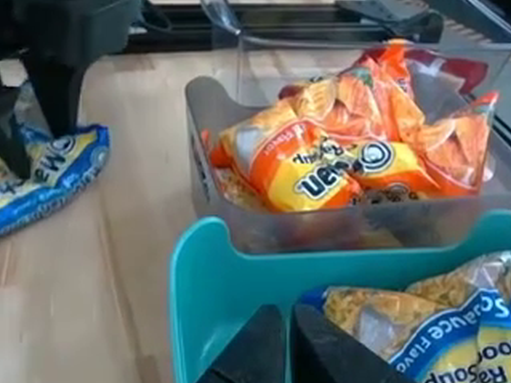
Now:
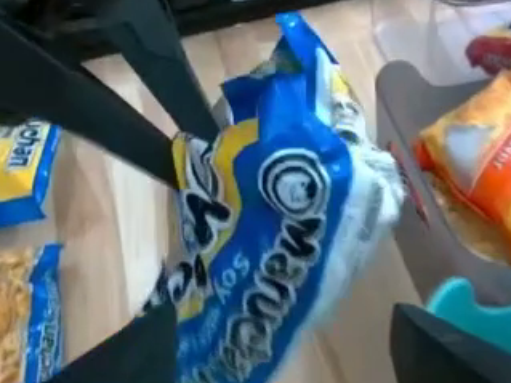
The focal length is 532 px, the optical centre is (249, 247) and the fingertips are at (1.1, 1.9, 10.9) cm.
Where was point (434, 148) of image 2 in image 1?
[227, 143]
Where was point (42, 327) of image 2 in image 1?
out of view
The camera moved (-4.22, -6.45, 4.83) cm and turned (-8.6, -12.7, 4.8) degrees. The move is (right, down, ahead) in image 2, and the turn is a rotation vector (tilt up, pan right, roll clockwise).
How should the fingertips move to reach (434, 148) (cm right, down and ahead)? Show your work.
Same point in image 1: (227, 143)
Lens distortion: small
Without the rotation = (227, 143) rotated by (8.6, 12.7, -4.8) degrees = (335, 52)
Shift in x = 335 - 434 = -99 px
Pixels from centre = 335 - 249 = 86 px
Depth = (focal length * move right - pixels from centre * move ahead) / shift = (532 * (-4.22) - 86 * 4.83) / (-99) = (-2245.04 - 415.38) / (-99) = -2660.42 / (-99) = 26.9 cm
Right of the camera = (x - centre x) * depth / focal length = (434 - 249) * 26.9 / 532 = 9.4 cm
Down from the camera = (y - centre y) * depth / focal length = (148 - 247) * 26.9 / 532 = -5.0 cm
From the fingertips = (right, down, depth) - fingertips = (9.4, -5.0, 26.9) - (1.1, 1.9, 10.9) = (8.3, -6.9, 16.0) cm
Between the fingers? no
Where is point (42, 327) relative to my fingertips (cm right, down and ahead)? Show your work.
Same point in image 1: out of view, so can't triangulate
Depth ≈ 26.8 cm
Right of the camera = (x - centre x) * depth / focal length = (42 - 249) * 26.8 / 532 = -10.4 cm
Down from the camera = (y - centre y) * depth / focal length = (327 - 247) * 26.8 / 532 = 4.0 cm
From the fingertips = (right, down, depth) - fingertips = (-10.4, 4.0, 26.8) - (1.1, 1.9, 10.9) = (-11.5, 2.1, 15.9) cm
Between the fingers? no
